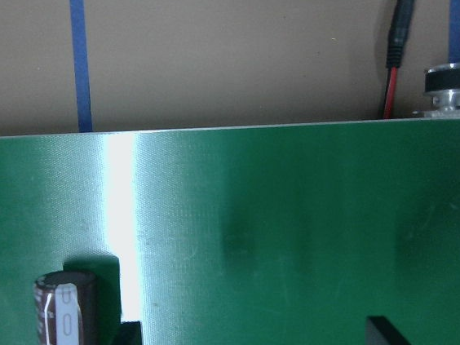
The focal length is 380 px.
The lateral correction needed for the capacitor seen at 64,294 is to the left.
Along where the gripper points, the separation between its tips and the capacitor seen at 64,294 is 3.3 cm.
